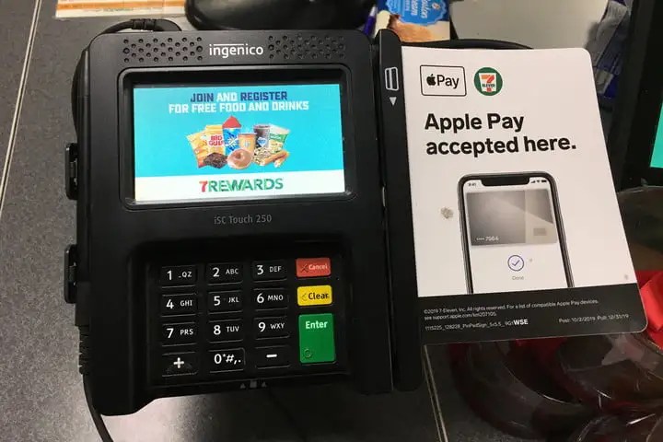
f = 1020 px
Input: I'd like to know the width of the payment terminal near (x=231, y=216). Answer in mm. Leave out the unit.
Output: 163
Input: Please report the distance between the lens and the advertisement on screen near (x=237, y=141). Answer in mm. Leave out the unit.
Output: 474
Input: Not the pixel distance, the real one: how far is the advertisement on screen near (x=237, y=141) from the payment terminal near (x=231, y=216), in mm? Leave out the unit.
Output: 37
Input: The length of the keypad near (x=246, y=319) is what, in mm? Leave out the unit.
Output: 88
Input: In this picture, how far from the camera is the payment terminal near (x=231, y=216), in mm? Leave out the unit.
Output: 463
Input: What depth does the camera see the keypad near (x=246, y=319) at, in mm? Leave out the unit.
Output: 464
